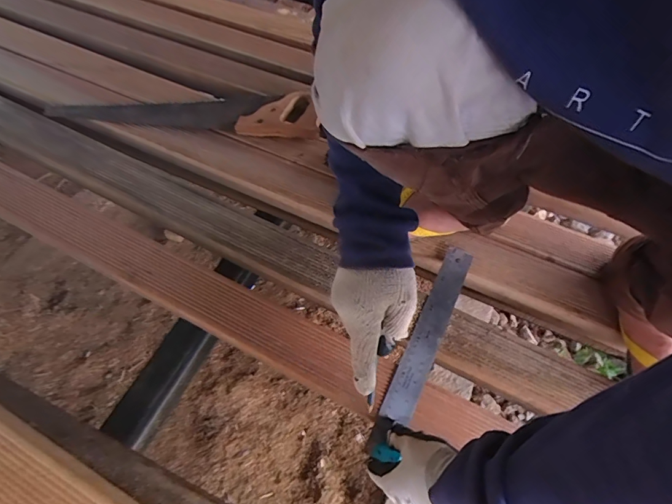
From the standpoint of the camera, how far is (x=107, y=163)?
0.67m

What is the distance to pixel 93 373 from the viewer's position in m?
1.45

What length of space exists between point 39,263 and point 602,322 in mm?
1988

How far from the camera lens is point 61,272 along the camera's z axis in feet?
5.46

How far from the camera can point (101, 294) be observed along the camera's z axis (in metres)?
1.62

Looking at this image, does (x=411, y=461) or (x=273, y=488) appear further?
(x=273, y=488)

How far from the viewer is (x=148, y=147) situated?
702 mm

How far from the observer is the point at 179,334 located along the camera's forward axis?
0.65 metres

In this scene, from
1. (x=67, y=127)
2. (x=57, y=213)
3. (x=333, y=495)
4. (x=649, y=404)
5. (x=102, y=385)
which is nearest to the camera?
(x=649, y=404)

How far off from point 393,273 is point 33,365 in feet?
5.44

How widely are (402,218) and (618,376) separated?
1.45 meters

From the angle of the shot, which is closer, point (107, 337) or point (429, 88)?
point (429, 88)

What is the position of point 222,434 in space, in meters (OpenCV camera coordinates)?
(-0.387, 0.620, 1.332)

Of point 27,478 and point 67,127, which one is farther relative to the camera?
point 67,127

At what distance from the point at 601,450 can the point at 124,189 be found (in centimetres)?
69.1

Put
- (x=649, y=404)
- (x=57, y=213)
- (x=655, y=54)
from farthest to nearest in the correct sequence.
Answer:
(x=57, y=213), (x=649, y=404), (x=655, y=54)

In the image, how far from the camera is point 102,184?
0.65 m

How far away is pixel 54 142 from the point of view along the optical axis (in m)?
0.69

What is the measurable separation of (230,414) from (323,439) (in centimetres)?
33.0

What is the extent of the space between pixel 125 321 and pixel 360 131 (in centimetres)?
159.8

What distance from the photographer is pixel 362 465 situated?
4.249ft

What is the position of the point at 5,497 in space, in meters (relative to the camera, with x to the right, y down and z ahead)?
(-0.301, 0.224, 0.358)

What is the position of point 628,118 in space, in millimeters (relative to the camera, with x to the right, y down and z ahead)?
(141, -64, 188)
